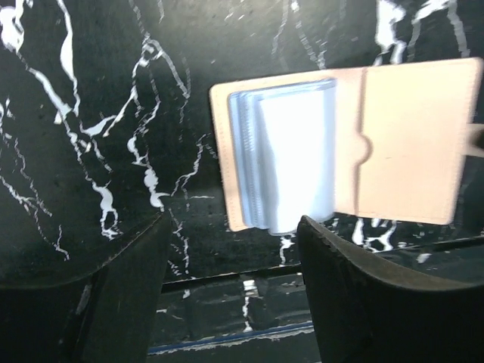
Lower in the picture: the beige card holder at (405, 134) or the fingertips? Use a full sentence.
The fingertips are lower in the picture.
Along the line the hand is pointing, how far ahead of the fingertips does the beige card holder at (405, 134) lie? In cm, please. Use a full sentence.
Only counting the approach direction, the beige card holder at (405, 134) is forward of the fingertip plane by 6.2 cm.
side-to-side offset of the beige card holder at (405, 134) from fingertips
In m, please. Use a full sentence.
The left/right displacement of the beige card holder at (405, 134) relative to the tool tip is 0.107 m to the right.
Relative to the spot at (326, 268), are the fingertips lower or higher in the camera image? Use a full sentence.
The fingertips are higher in the camera image.
